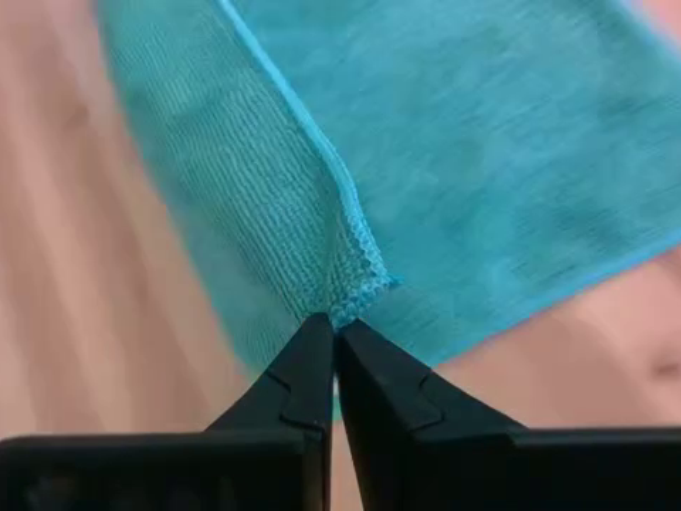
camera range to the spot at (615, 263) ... 167 mm
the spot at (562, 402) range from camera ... 156 mm
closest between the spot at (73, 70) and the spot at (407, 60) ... The spot at (407, 60)
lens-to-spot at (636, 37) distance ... 193 mm
